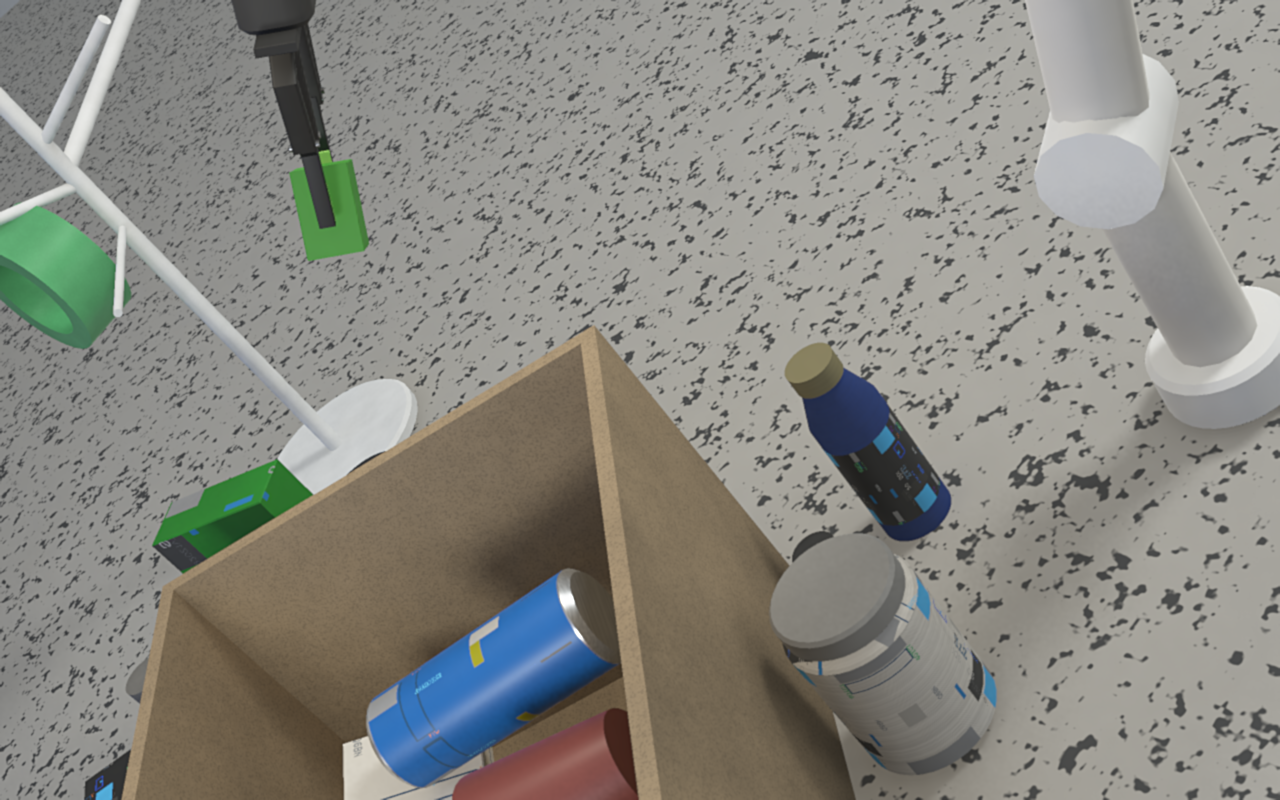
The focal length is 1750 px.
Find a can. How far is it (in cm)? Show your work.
Position in the image: (495, 679)
Endpoints: (466, 635), (525, 724)
Size in pixels = √((525 − 466)² + (724 − 635)²) = 107 px
Physical size ≈ 5.2 cm
Depth = focal length × physical size / size in pixels = 1750 × 5.2 / 107 = 85.0 cm
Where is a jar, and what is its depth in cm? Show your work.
Position in the image: (883, 654)
Endpoints: (803, 553), (961, 756)
Size in pixels = √((961 − 803)² + (756 − 553)²) = 257 px
Physical size ≈ 12.9 cm
Depth = focal length × physical size / size in pixels = 1750 × 12.9 / 257 = 87.8 cm
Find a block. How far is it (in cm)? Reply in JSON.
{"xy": [343, 209], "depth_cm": 106.9}
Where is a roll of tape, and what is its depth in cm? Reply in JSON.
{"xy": [59, 275], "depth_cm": 127.6}
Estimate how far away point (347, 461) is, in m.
1.438
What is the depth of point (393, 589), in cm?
101.4
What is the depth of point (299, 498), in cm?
110.4
